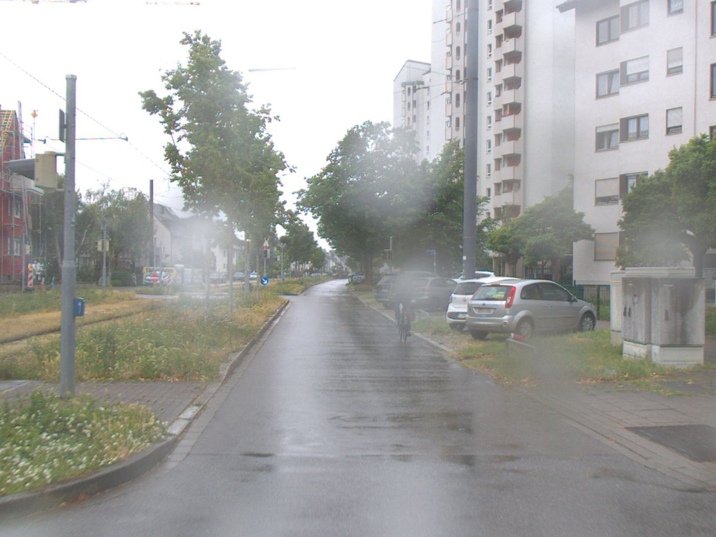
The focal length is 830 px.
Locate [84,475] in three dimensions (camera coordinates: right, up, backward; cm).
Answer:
(-188, -136, -584)

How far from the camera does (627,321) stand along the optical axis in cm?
1495

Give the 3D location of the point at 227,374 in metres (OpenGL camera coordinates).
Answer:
(-1.91, -1.48, -12.38)

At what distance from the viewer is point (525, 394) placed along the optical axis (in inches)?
427

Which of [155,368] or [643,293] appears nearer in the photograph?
[155,368]

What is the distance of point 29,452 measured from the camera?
20.0 ft

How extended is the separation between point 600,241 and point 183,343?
1333 inches

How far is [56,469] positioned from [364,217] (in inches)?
2929

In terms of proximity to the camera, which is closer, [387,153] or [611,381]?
[611,381]

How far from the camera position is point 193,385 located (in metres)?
11.0

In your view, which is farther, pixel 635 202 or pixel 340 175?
pixel 340 175

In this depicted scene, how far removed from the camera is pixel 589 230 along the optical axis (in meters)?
43.6

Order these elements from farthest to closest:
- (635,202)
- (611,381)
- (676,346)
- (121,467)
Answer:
(635,202) > (676,346) > (611,381) > (121,467)

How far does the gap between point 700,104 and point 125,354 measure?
3293cm

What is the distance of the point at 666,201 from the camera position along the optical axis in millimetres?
24166

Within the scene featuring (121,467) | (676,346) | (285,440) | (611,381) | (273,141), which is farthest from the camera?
(273,141)

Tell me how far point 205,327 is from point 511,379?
7.83m

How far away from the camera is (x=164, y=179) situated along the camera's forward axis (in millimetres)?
18387

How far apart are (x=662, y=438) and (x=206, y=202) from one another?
13.5 meters

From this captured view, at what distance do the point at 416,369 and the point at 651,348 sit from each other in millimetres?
7190

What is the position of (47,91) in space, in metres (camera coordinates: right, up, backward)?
(-2.02, 1.10, -5.56)

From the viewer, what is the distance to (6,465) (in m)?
5.91

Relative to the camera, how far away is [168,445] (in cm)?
736
